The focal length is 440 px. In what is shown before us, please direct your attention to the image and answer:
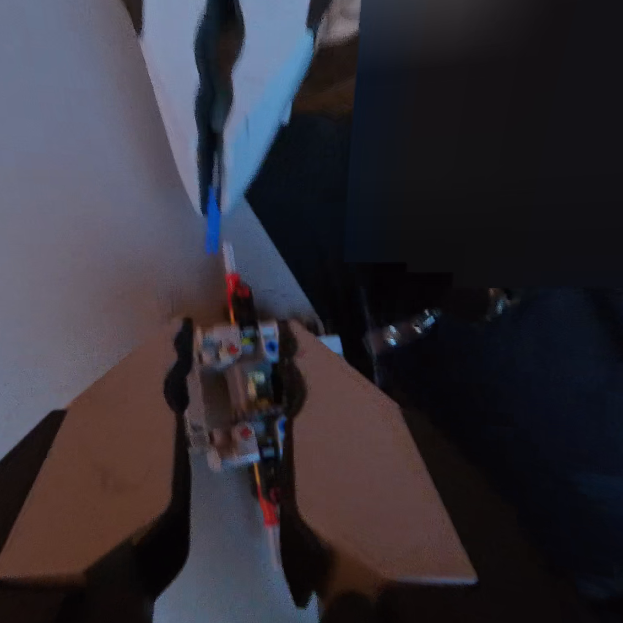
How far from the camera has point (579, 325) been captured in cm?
23.1

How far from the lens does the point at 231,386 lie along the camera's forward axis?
16.9cm

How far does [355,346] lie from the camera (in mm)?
275

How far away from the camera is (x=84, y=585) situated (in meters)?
0.053

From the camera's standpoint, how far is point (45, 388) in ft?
0.538

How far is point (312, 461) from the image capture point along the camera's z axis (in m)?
0.080

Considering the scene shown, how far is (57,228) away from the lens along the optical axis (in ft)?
0.611

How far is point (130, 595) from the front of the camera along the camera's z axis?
56 mm

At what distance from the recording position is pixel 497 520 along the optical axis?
0.243 feet
